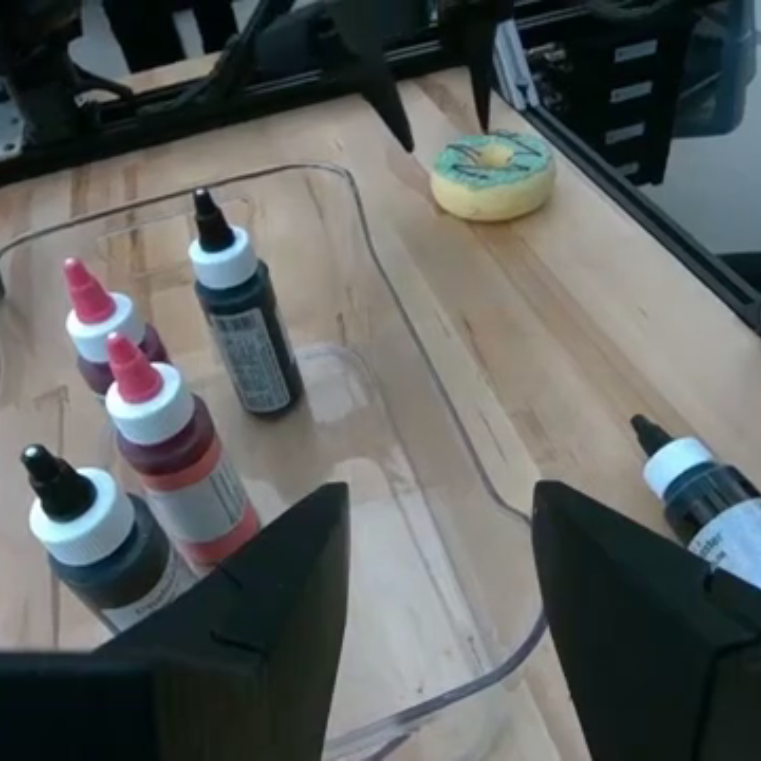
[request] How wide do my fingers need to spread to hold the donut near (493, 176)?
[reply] 8.1 cm, roughly.
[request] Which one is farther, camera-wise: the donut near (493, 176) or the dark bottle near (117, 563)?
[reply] The donut, it's more distant.
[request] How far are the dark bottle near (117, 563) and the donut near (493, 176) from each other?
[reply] Just about 33.1 cm.
